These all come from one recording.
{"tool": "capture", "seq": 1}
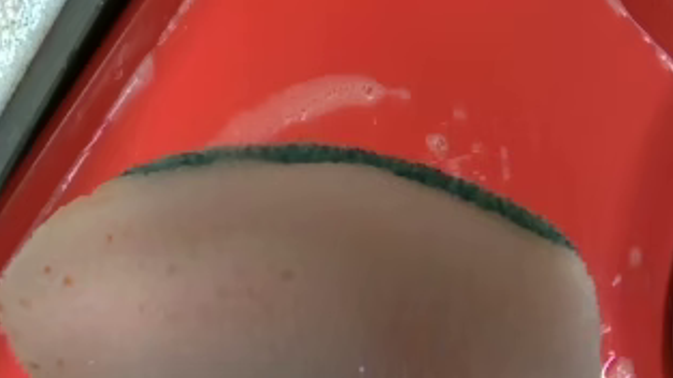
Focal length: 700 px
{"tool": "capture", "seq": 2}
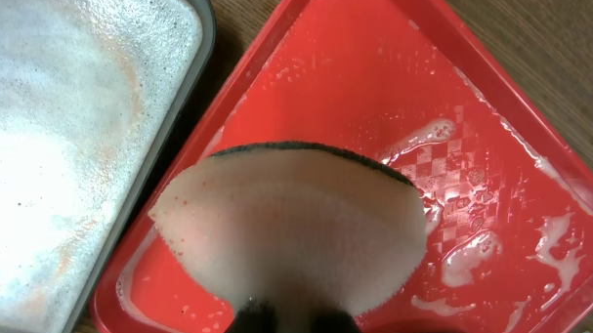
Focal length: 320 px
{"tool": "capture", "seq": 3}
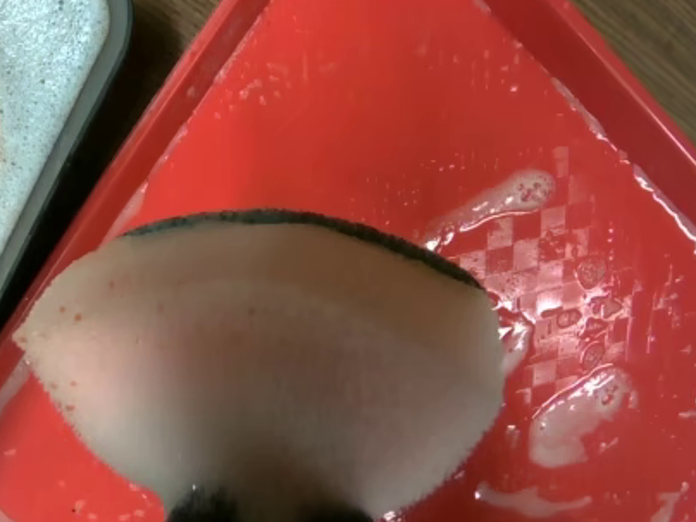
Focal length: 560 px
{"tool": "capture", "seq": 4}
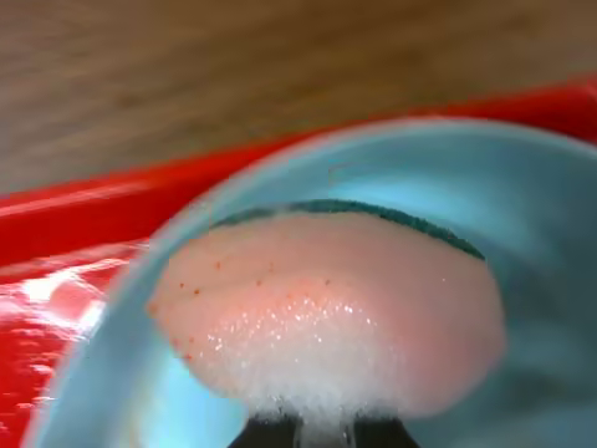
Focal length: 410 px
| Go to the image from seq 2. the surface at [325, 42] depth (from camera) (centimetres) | 19 |
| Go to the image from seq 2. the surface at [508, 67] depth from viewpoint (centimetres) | 22 |
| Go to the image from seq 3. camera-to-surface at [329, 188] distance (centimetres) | 21 |
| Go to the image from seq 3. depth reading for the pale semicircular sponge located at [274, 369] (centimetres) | 7 |
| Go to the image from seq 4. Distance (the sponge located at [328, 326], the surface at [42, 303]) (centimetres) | 8 |
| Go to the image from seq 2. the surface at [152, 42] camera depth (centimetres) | 17 |
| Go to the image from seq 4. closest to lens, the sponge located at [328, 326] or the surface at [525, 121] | sponge located at [328, 326] |
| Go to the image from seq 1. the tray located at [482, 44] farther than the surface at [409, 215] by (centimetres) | 17 |
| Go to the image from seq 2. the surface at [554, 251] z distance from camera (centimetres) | 29 |
